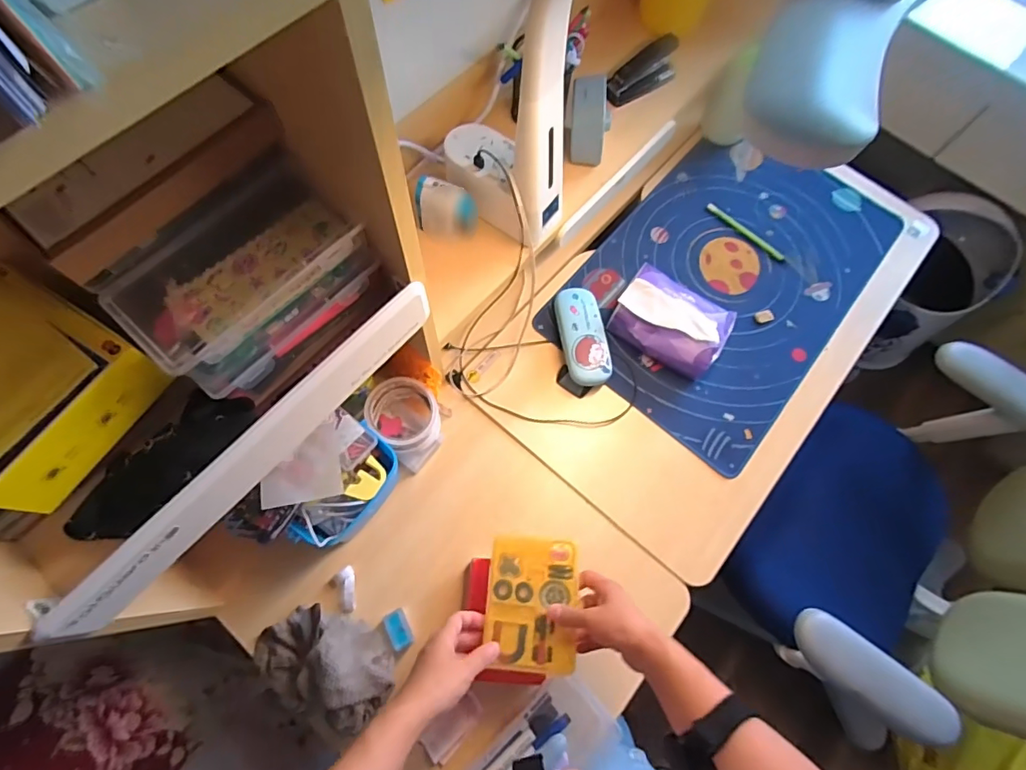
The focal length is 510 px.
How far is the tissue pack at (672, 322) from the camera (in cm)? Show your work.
Endpoints: (619, 295), (720, 353)
Real span ≈ 17.0 cm
Span in the image = √((720 − 619)² + (353 − 295)²) = 116 px
Depth = focal length × real span / span in the image = 510 × 17.0 / 116 = 74.7 cm
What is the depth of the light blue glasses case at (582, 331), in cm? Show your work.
Endpoints: (571, 287), (594, 386)
Real span ≈ 14.9 cm
Span in the image = √((594 − 571)² + (386 − 287)²) = 102 px
Depth = focal length × real span / span in the image = 510 × 14.9 / 102 = 74.5 cm
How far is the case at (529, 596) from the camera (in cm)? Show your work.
Endpoints: (531, 537), (531, 673)
Real span ≈ 15.2 cm
Span in the image = 673 − 537 = 136 px
Depth = focal length × real span / span in the image = 510 × 15.2 / 136 = 57.0 cm
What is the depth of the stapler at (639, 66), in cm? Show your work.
Endpoints: (606, 93), (678, 45)
Real span ≈ 13.5 cm
Span in the image = √((678 − 606)² + (93 − 45)²) = 87 px
Depth = focal length × real span / span in the image = 510 × 13.5 / 87 = 79.1 cm
